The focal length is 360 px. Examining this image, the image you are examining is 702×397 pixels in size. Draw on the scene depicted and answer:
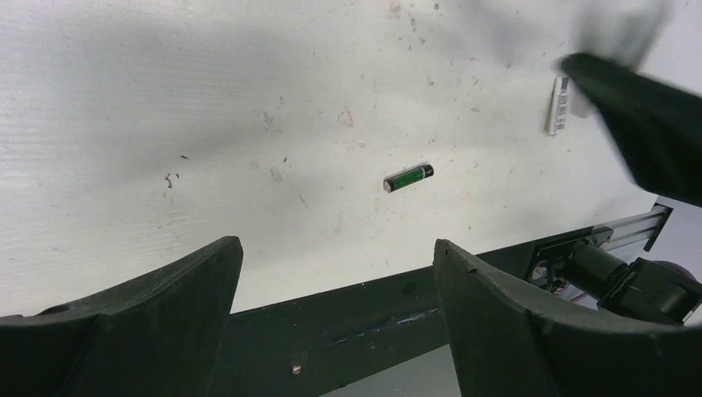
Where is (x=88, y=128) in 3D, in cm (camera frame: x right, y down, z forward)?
(-12.6, -3.6, 17.1)

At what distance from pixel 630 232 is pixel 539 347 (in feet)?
2.322

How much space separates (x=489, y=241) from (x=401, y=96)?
218 millimetres

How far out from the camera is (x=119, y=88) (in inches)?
6.70

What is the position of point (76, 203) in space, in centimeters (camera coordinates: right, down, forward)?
(-14.0, 0.0, 18.2)

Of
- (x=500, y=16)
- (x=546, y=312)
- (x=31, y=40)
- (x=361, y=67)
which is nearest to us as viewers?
(x=546, y=312)

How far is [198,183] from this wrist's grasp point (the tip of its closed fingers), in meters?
0.106

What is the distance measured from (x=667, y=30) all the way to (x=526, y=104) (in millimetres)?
220

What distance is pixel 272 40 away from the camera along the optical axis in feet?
0.640

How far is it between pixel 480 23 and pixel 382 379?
14.49 inches

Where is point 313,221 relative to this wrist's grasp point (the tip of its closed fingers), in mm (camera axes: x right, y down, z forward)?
(-21, -4, 114)

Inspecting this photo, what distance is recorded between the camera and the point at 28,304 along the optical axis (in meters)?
0.191

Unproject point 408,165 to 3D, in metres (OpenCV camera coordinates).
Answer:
(0.047, -0.030, 0.285)

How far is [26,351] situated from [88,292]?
0.186m

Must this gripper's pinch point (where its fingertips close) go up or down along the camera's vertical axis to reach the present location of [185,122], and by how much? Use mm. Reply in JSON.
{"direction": "up", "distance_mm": 60}

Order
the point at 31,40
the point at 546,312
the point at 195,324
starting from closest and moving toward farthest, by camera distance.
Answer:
the point at 546,312
the point at 195,324
the point at 31,40

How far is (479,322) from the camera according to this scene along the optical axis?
0.313 feet

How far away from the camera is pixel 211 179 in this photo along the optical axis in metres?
0.212

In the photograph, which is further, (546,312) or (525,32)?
(525,32)

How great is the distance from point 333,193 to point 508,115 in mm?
180

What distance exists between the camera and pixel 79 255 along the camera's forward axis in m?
0.194

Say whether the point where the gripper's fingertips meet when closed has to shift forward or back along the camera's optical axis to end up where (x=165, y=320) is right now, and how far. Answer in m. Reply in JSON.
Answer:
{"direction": "back", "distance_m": 0.060}

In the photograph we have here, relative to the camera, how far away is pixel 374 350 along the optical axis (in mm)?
371

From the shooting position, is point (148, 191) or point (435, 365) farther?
point (435, 365)

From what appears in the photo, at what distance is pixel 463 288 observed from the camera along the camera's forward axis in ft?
0.361

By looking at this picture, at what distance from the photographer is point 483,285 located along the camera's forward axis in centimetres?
9.3

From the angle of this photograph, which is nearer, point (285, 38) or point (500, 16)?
point (285, 38)
